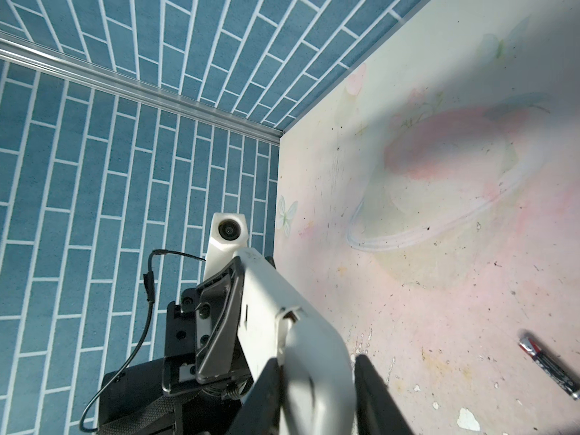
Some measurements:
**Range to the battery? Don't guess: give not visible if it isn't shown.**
The depth is 160 mm.

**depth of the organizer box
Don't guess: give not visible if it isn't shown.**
not visible

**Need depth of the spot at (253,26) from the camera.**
The depth is 432 mm.

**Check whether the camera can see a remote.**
nope

